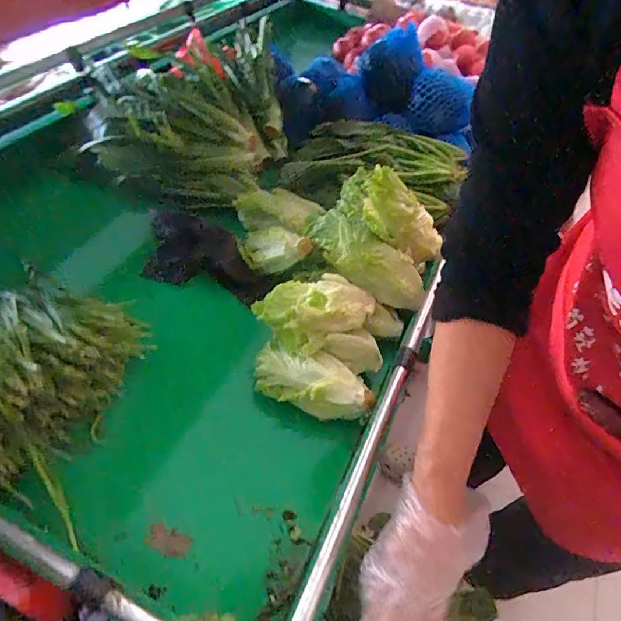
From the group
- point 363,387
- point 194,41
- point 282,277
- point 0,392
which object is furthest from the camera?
point 194,41

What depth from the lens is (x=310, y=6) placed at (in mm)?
1583

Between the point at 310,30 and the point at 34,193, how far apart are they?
1.342 meters

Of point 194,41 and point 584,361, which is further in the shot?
point 194,41

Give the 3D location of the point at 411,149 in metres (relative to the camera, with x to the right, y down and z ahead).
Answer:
(0.185, -0.296, 0.761)

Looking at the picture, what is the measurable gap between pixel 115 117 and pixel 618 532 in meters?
0.975

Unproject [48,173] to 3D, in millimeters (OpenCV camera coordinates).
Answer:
(-472, -247, 746)

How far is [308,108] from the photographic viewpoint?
36.10 inches

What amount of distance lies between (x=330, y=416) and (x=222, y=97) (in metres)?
0.673

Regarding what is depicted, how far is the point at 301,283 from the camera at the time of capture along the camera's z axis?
55.3 cm

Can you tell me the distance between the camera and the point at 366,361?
0.563 m

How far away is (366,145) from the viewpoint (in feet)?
2.495

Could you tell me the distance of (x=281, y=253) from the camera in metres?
0.621

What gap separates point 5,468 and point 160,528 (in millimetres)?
170

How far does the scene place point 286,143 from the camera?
86.3 cm

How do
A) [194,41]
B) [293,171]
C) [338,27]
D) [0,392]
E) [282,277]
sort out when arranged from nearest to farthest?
[0,392] → [282,277] → [293,171] → [194,41] → [338,27]

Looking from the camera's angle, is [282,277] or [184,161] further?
[184,161]

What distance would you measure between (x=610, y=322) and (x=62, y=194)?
0.879 m

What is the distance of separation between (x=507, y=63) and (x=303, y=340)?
346 millimetres

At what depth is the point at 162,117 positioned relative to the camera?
0.743 metres

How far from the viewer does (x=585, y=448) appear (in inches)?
19.50

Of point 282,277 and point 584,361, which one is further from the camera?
point 282,277

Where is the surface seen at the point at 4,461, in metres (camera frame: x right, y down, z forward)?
(-0.308, 0.153, 0.419)
